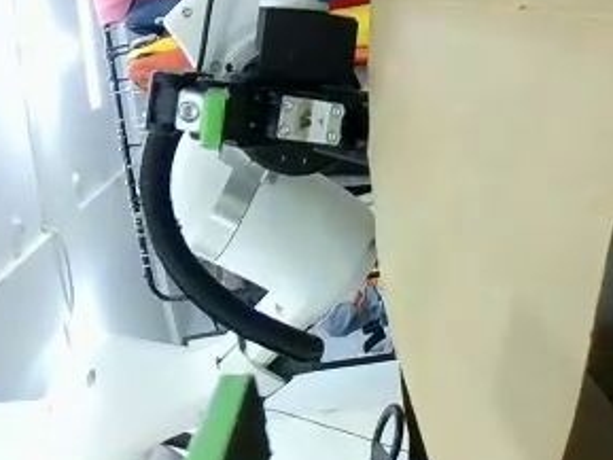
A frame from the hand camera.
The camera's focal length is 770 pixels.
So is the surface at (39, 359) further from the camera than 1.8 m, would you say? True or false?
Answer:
true
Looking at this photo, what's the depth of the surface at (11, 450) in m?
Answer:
about 1.87 m
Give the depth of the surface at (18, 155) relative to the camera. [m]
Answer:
about 3.84 m
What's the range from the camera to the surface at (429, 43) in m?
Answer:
about 0.24 m
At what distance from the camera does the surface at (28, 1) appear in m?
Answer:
about 4.05 m
